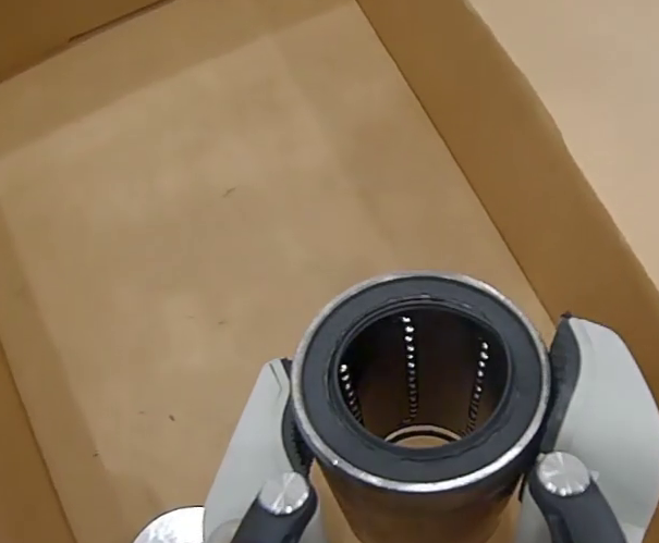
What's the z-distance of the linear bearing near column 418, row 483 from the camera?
8.9 cm
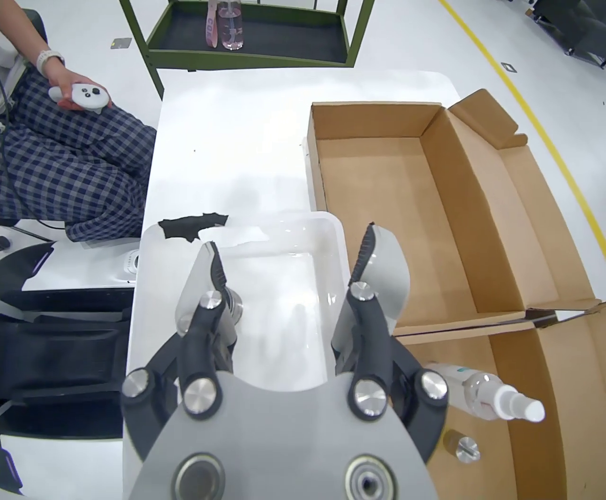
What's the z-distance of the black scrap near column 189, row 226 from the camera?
22.2 cm
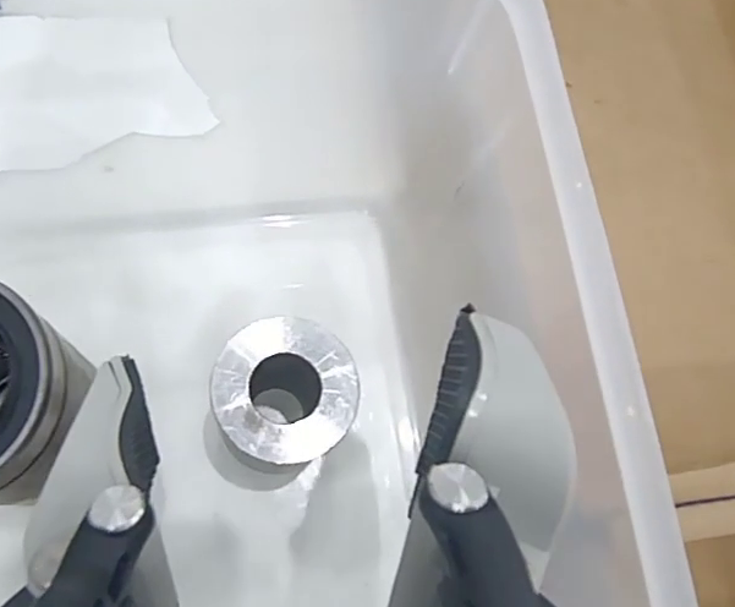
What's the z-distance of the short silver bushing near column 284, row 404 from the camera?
15.9 cm
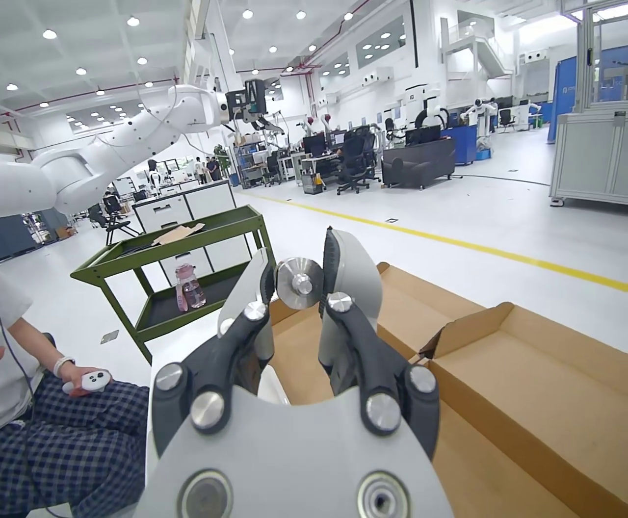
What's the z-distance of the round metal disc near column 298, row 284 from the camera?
11.4 cm
